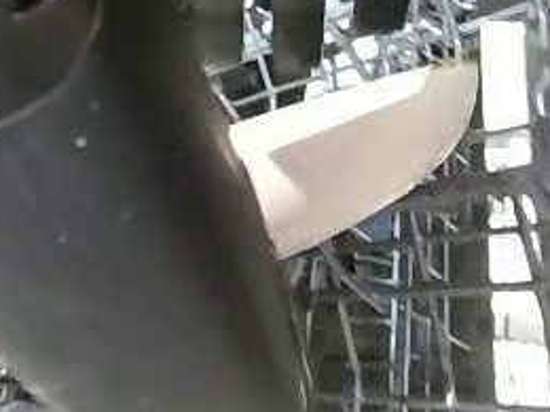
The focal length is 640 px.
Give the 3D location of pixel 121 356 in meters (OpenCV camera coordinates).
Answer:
(-0.018, 0.018, 0.077)

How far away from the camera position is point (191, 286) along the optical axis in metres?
0.07

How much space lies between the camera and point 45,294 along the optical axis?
0.07 meters

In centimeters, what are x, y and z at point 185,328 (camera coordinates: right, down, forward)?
(-1.1, 1.4, 7.7)

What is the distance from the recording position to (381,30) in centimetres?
16.1

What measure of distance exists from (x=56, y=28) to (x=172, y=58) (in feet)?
0.05

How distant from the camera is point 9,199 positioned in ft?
0.21

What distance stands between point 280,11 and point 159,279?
0.10 metres

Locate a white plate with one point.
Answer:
(358, 151)

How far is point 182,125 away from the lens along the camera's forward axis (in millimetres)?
69

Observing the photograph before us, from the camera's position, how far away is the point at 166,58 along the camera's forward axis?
65 mm

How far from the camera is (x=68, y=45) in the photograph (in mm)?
56

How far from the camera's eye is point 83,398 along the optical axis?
0.08 m
